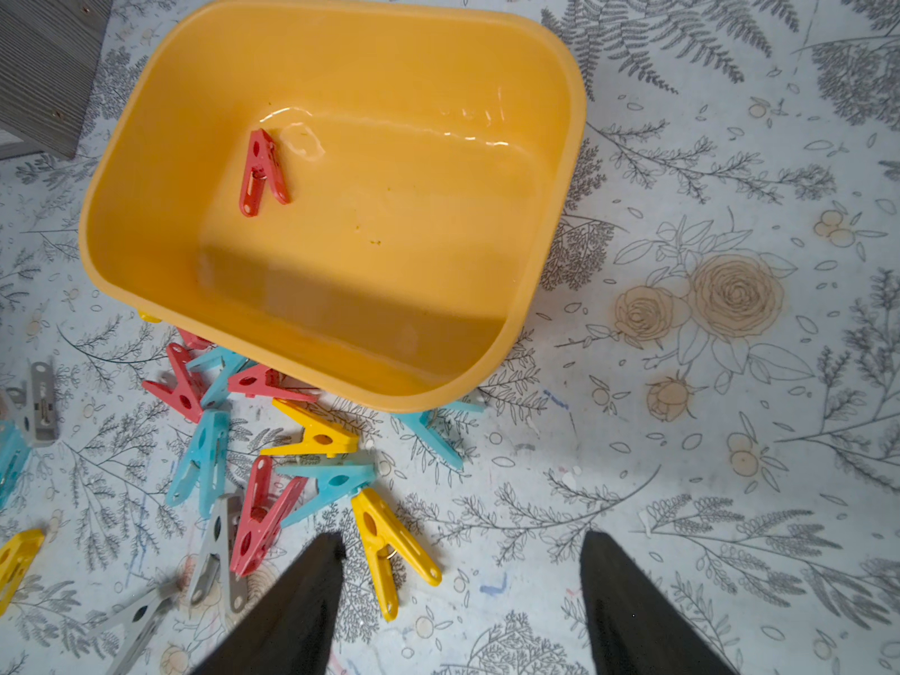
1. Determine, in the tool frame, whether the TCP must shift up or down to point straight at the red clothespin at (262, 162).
Up.
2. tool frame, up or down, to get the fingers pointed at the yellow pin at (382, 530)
Down.
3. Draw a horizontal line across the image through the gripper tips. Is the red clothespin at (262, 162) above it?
Yes.
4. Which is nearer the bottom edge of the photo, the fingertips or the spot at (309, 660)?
The spot at (309, 660).
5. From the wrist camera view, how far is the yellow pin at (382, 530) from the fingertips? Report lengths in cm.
10.7 centimetres.
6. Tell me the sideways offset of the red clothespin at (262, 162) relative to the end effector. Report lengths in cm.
Left 13.3 centimetres.
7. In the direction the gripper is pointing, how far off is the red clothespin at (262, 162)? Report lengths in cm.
20.6 centimetres.
